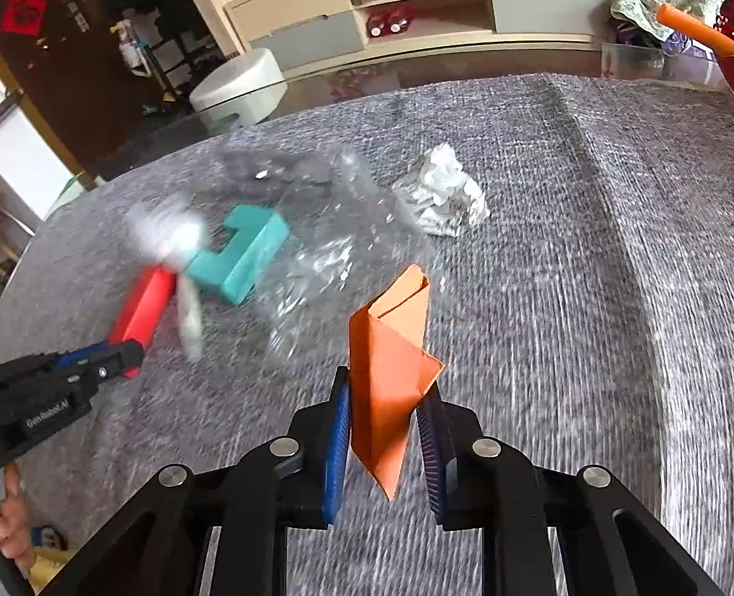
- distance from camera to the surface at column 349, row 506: 13.2cm.
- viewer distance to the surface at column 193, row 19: 130.4cm.
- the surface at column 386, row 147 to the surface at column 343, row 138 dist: 4.4cm.
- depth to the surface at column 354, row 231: 21.2cm.
